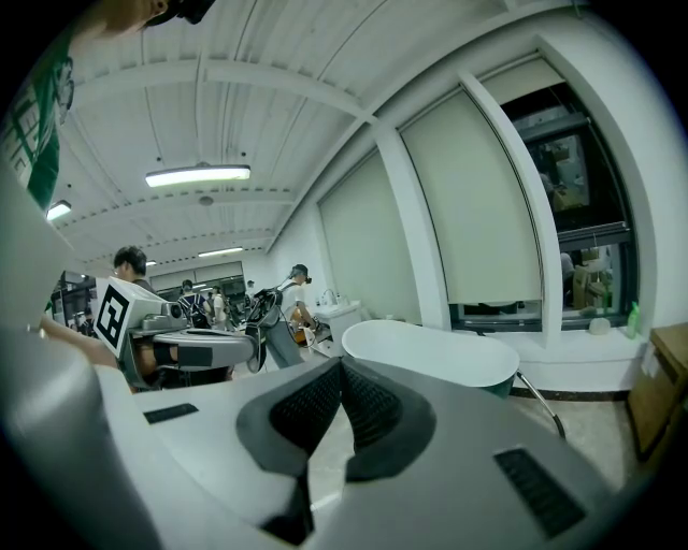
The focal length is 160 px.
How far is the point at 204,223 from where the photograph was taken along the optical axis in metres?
2.638

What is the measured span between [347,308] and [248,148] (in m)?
2.208

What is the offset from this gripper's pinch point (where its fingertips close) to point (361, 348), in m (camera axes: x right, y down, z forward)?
(0.147, 0.520, 1.170)

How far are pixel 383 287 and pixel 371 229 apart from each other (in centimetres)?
70.1

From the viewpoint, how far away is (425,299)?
1321mm

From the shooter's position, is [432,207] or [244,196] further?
[244,196]

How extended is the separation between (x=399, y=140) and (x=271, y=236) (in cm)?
375.0

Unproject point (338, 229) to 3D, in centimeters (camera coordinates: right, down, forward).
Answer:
(-9.7, -73.9, 236.9)

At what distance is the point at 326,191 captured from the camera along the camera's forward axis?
7.691 ft

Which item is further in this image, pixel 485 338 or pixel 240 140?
pixel 240 140

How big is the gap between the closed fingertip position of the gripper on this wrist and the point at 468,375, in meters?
1.131

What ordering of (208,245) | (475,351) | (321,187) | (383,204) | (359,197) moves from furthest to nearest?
(208,245)
(321,187)
(359,197)
(383,204)
(475,351)

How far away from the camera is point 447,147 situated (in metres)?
1.005

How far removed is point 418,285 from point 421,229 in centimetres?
47.6

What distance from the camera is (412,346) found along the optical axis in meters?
1.260

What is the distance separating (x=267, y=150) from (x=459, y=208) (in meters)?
2.121

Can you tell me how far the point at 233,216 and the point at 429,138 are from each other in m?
3.461

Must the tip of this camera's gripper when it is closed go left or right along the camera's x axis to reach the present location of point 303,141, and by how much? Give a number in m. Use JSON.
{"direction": "left", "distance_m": 0.474}

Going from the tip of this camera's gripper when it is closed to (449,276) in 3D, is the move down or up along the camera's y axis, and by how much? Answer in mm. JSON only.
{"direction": "up", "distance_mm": 73}

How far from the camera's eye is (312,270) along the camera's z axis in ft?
9.575

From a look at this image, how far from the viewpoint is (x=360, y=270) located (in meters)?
2.131

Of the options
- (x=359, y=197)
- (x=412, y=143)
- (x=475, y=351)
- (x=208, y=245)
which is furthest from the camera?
(x=208, y=245)

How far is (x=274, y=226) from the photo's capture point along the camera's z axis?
3957mm

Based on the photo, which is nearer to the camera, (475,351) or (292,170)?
(475,351)

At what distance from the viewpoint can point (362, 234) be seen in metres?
2.001

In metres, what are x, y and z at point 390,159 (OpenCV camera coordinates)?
(0.433, -1.123, 1.304)

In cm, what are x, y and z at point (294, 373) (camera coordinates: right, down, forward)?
(-3.0, 5.6, 8.7)
